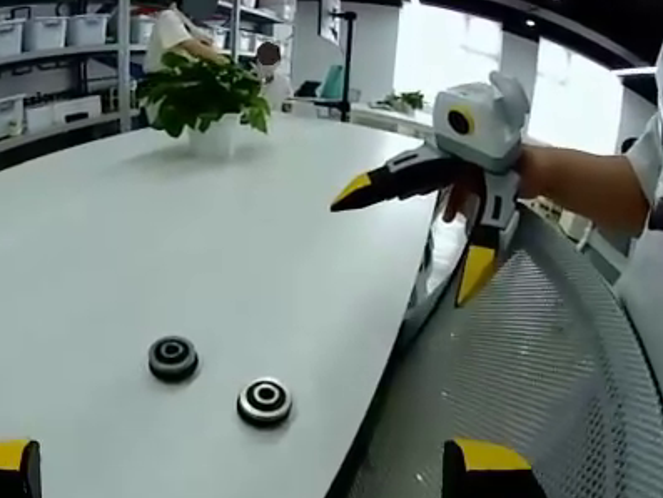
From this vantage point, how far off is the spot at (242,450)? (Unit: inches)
About 8.8 inches from the camera.
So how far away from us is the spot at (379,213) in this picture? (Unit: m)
Estimated at 0.696 metres.
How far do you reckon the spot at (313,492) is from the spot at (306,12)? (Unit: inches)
It comes to 237.0 inches.
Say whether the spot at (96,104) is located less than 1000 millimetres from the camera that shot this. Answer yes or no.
No
